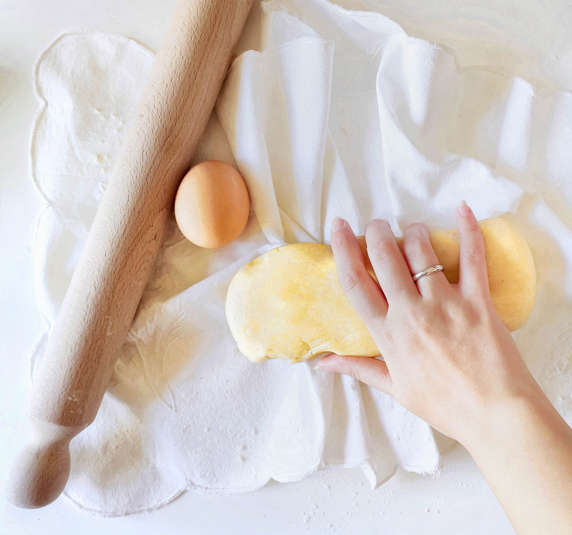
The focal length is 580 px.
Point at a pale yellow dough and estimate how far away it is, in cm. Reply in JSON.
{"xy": [324, 313], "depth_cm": 36.4}
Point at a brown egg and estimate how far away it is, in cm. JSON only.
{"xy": [211, 204], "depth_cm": 35.0}
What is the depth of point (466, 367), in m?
0.313
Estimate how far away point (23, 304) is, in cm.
41.4
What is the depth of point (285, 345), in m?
0.370
